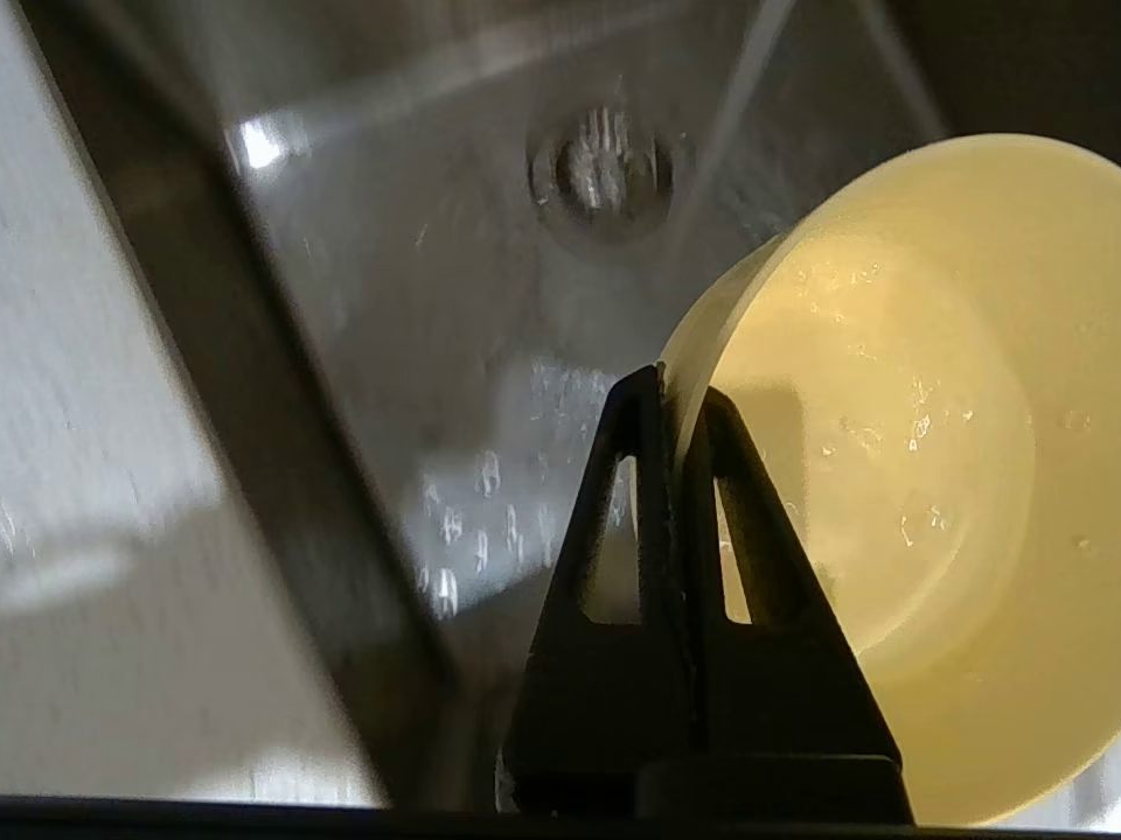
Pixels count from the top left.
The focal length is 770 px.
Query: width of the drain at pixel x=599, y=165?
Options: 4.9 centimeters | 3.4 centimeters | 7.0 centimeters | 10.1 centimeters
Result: 10.1 centimeters
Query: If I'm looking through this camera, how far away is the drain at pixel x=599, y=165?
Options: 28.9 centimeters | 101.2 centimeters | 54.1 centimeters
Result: 54.1 centimeters
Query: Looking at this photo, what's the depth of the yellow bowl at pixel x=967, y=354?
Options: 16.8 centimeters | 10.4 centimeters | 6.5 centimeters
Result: 16.8 centimeters
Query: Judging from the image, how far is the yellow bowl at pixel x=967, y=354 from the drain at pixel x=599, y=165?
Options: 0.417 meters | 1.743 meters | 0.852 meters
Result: 0.417 meters
